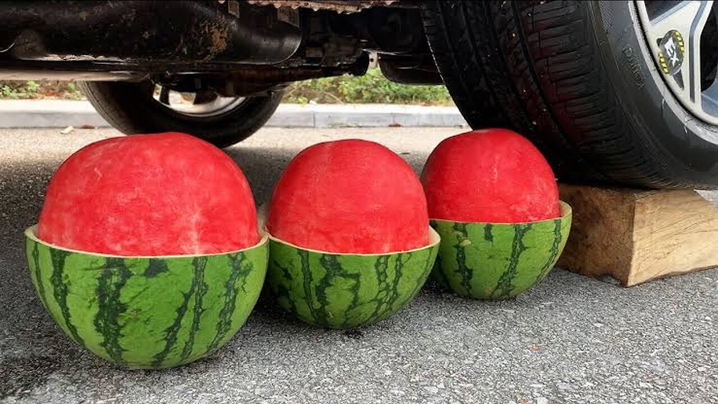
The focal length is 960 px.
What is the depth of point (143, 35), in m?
1.064
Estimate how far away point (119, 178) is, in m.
0.960
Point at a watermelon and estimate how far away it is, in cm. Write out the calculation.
Pixel: (148, 299)
Opposite edges: (38, 293), (253, 306)
Size in the image = sqrt((253 - 38)^2 + (306 - 293)^2) = 215 px
Real size: about 21.7 cm
Distance from the camera = focal length * real size / size in the image = 960 * 21.7 / 215 = 96.9 cm
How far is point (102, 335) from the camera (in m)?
0.969
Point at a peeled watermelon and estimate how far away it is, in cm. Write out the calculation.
Pixel: (149, 200)
Opposite edges: (46, 197), (253, 200)
Size in the image = sqrt((253 - 46)^2 + (200 - 197)^2) = 207 px
Real size: about 20.8 cm
Distance from the camera = focal length * real size / size in the image = 960 * 20.8 / 207 = 96.5 cm
